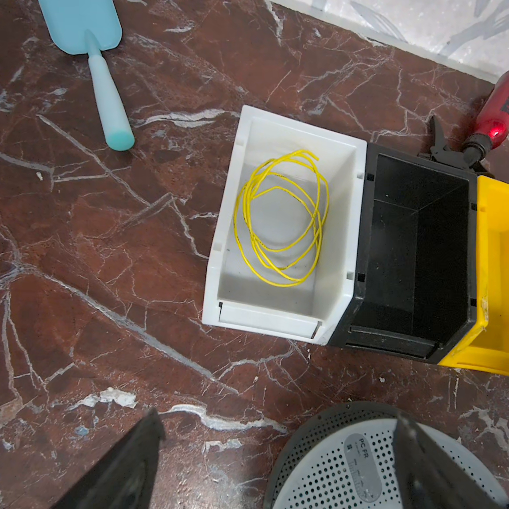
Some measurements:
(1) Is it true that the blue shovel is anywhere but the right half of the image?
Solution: yes
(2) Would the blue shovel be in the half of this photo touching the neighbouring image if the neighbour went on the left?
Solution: yes
